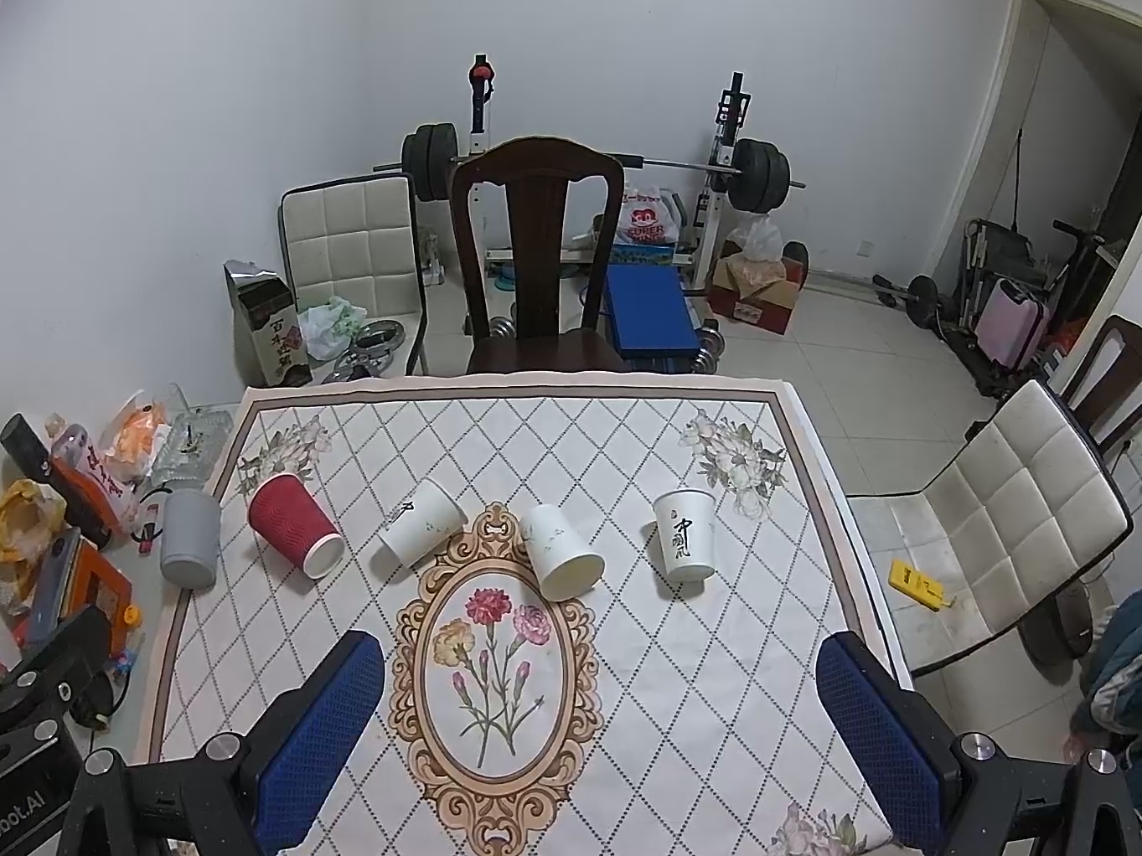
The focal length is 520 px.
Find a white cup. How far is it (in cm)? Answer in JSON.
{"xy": [564, 566], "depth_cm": 51.5}
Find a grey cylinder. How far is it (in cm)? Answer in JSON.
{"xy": [192, 520], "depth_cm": 49.2}
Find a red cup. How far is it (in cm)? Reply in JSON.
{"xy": [285, 513], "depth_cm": 50.8}
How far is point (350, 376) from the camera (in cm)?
118.2
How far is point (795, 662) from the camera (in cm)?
53.1
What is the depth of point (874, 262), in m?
2.498
